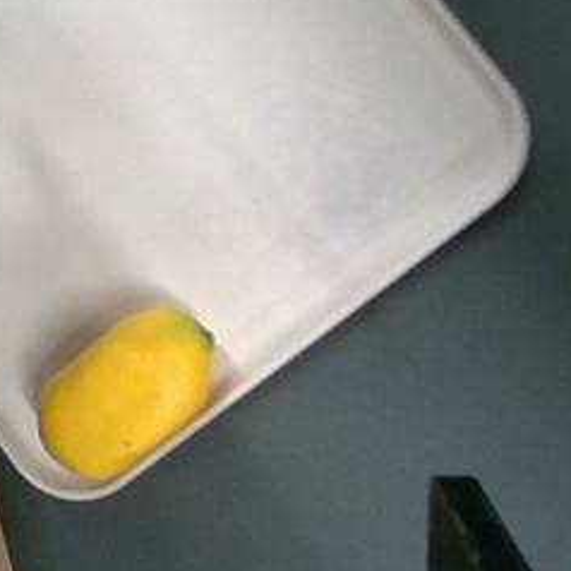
- gripper opening for the small yellow fruit located at <137, 385>: 4.8 centimeters
- the small yellow fruit located at <137, 385> overall length: 8.0 centimeters
- the small yellow fruit located at <137, 385> depth from viewpoint: 36.4 centimeters
